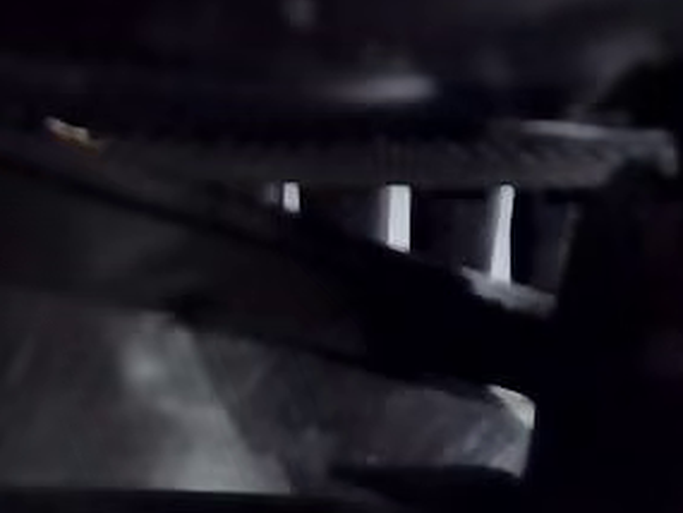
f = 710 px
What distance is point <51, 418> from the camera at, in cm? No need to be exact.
Approximately 7 cm.
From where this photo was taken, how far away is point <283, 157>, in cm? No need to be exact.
Around 7 cm.
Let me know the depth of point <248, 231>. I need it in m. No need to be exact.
Somewhere near 0.07 m.
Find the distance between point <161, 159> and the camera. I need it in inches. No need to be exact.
Its depth is about 3 in.
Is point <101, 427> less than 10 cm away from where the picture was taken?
yes
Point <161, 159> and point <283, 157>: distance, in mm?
About 11 mm, straight-line.
